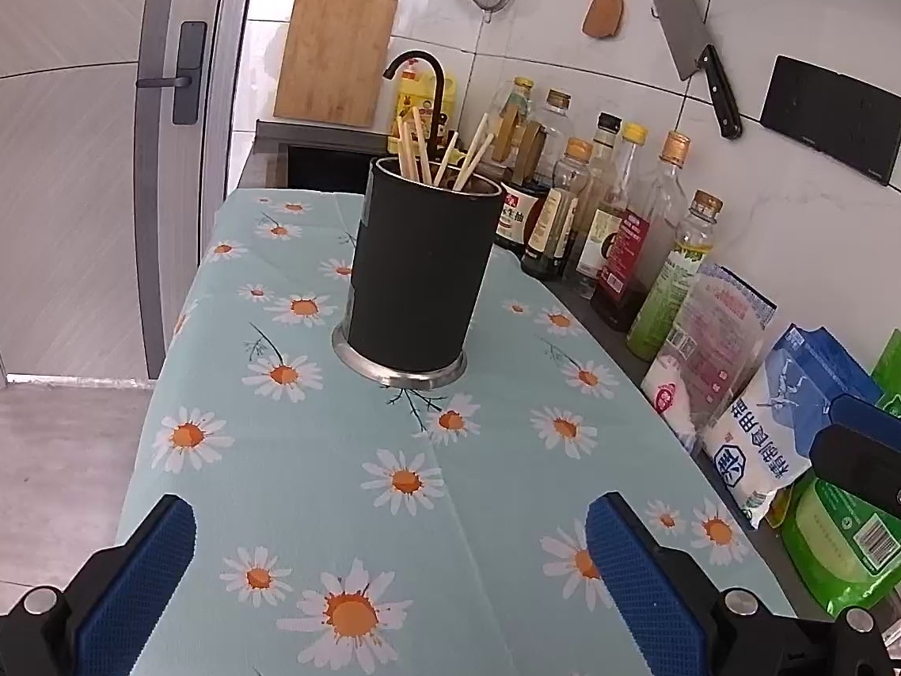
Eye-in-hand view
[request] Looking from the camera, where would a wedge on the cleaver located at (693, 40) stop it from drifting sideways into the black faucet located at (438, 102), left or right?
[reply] left
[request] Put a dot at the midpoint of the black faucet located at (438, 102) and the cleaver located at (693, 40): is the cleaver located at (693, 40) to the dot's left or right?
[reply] right
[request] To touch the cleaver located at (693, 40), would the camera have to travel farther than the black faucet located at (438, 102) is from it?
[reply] no
